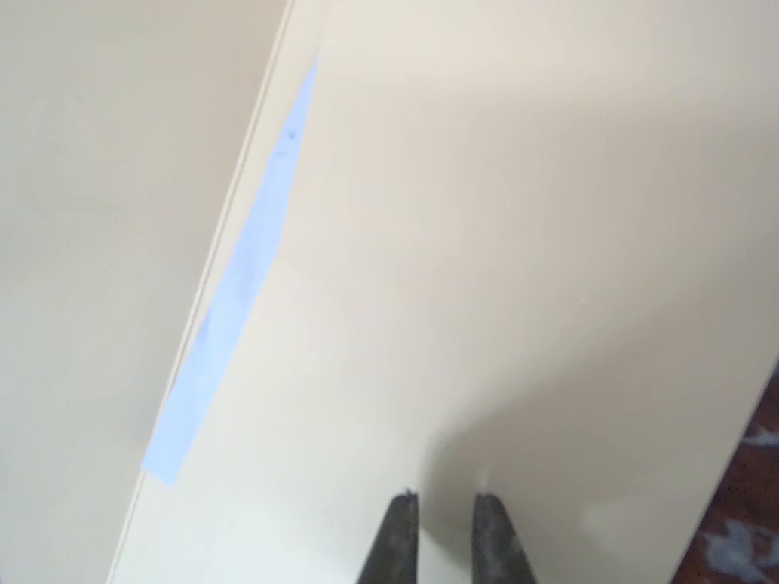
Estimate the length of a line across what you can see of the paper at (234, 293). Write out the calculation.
Real size ~ 8.5 cm
Edge pixels: (157, 476), (301, 138)
Size in pixels = sqrt((301 - 157)**2 + (476 - 138)**2) = 367 px
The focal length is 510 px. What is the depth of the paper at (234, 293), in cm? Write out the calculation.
Depth = focal length * real size / size in pixels = 510 * 8.5 / 367 = 11.8 cm
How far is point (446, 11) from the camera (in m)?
0.095
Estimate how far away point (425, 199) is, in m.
0.098
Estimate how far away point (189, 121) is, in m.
0.115
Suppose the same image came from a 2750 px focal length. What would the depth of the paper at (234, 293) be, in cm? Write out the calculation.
Depth = focal length * real size / size in pixels = 2750 * 8.5 / 367 = 63.7 cm
